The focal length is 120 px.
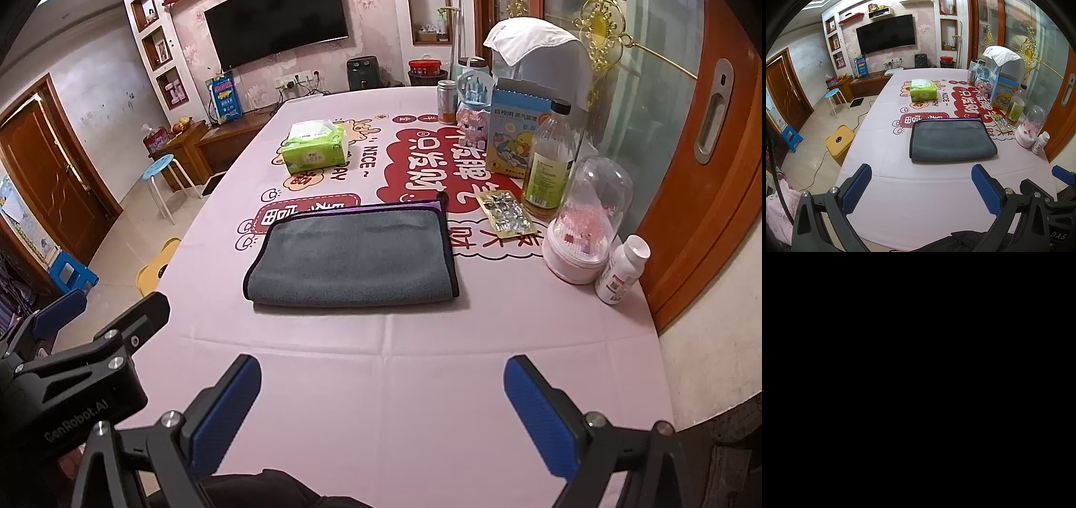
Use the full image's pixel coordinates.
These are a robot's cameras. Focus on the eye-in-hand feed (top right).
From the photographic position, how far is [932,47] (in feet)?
5.775

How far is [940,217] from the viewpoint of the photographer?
0.252 m

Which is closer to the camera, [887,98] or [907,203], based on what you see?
[907,203]

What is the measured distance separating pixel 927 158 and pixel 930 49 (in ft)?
6.976

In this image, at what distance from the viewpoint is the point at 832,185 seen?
3.326ft

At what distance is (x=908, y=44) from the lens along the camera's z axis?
1704 millimetres

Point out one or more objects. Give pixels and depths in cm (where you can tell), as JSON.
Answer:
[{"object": "pink table cover", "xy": [921, 193], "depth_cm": 30.4}, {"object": "blue carton", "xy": [1005, 92], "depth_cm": 45.1}, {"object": "yellow stool", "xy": [838, 142], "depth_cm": 85.3}, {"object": "grey towel", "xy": [951, 138], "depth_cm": 41.2}, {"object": "glass bottle", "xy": [1016, 105]}, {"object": "dome ornament", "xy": [1030, 127]}]

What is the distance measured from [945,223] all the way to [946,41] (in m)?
2.331

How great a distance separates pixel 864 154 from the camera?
40.7 centimetres

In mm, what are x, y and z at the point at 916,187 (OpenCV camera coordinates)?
(-13, 162, 319)

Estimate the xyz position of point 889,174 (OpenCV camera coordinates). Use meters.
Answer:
(-0.097, 0.135, 0.352)

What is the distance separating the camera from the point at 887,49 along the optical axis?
1.829 meters

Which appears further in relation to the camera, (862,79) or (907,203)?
(862,79)

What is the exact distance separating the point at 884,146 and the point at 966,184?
0.311 meters

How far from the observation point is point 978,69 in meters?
0.607

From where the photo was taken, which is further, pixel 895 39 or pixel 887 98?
pixel 895 39

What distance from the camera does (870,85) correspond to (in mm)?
2007

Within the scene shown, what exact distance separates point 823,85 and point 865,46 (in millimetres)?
1923
